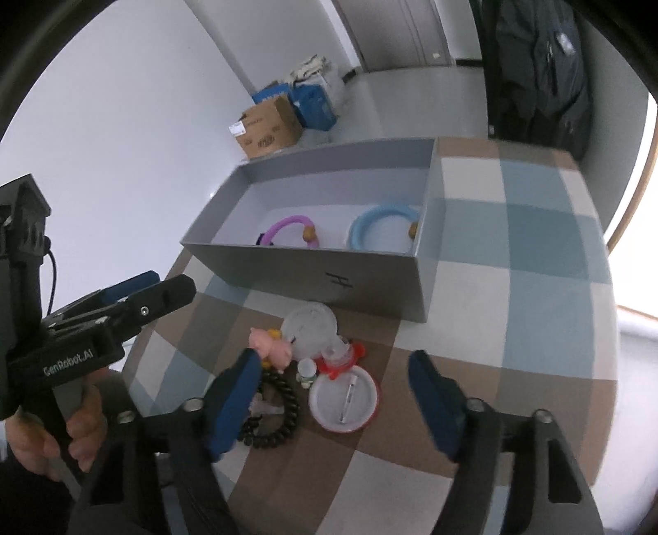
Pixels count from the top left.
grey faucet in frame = No.
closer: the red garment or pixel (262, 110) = No red garment in this image.
